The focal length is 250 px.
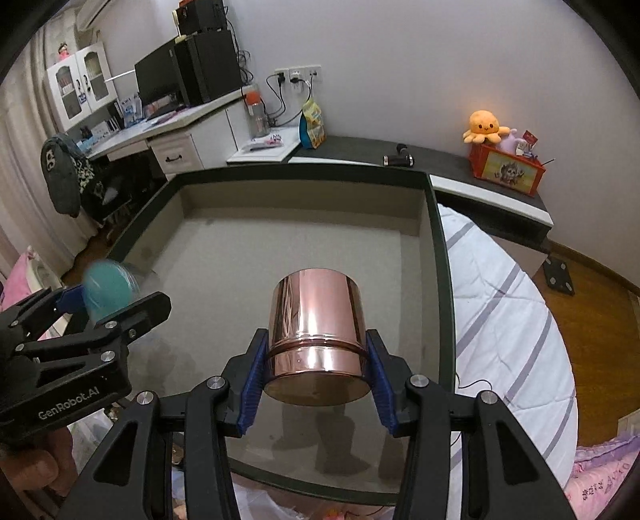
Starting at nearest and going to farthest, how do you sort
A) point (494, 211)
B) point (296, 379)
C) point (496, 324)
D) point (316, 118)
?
1. point (296, 379)
2. point (496, 324)
3. point (494, 211)
4. point (316, 118)

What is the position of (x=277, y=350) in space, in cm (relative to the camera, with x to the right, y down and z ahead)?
(-1.5, 3.0, 9.3)

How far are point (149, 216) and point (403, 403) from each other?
0.915 feet

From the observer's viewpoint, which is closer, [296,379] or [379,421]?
[296,379]

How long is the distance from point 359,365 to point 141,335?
10.9 cm

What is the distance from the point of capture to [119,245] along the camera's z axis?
0.187 m

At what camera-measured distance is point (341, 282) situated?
0.371ft

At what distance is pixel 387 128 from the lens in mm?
1002

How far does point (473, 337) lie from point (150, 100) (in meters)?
1.867

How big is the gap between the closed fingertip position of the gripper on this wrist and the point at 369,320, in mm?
57

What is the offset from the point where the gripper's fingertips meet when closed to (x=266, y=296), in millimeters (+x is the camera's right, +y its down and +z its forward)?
(-40, -19, 64)

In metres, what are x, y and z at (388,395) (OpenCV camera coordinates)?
(0.024, 0.039, 0.071)

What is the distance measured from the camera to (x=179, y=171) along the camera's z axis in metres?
0.948

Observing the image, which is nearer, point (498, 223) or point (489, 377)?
point (489, 377)

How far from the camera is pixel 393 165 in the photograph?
0.869 m

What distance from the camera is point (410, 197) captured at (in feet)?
0.678

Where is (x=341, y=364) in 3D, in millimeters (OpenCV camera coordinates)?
(10, 33, 86)

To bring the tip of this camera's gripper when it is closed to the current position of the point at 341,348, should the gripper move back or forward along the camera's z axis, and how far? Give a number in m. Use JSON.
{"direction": "back", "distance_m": 0.039}

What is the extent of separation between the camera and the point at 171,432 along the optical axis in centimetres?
6.1

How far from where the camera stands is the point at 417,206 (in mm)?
208

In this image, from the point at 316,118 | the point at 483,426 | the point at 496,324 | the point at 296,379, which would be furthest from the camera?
the point at 316,118

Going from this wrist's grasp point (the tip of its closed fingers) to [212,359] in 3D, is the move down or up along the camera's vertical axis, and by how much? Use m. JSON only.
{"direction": "down", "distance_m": 0.026}

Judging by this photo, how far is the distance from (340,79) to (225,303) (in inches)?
45.97

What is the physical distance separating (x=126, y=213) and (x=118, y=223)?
4.19 inches

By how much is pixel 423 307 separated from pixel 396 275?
0.038 metres

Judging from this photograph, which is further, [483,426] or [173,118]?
[173,118]

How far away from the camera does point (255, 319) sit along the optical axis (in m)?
0.181
